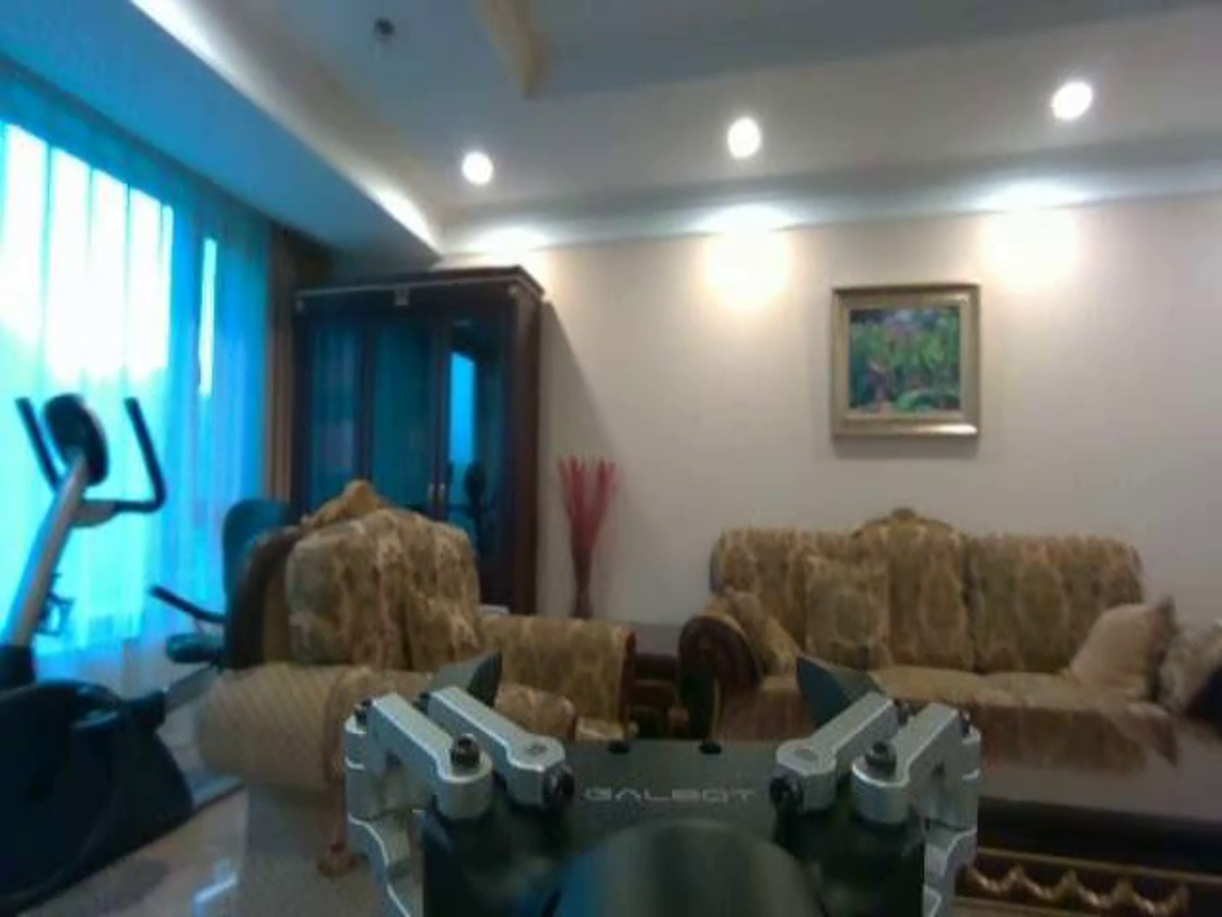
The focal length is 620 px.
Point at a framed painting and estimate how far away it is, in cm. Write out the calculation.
Location: (905, 362)
Opposite edges: (831, 362), (980, 362)
Size in pixels = 980 - 831 = 149 px
True size ≈ 80.3 cm
Distance = focal length · true size / size in pixels = 620 · 80.3 / 149 = 334.1 cm
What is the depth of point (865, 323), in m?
3.597
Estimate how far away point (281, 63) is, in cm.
279.6
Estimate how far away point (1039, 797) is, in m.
1.486
